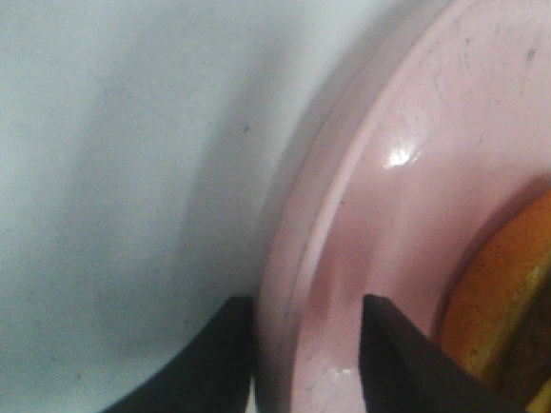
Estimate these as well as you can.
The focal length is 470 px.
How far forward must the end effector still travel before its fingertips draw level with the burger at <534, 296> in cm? Close to 1.7 cm.
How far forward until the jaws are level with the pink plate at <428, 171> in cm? Around 2.8 cm forward.
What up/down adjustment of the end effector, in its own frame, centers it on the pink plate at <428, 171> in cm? That's 3.4 cm up, gripper frame.
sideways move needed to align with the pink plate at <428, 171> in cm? It's 3.6 cm right.
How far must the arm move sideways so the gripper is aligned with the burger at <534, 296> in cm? 6.6 cm right, roughly.
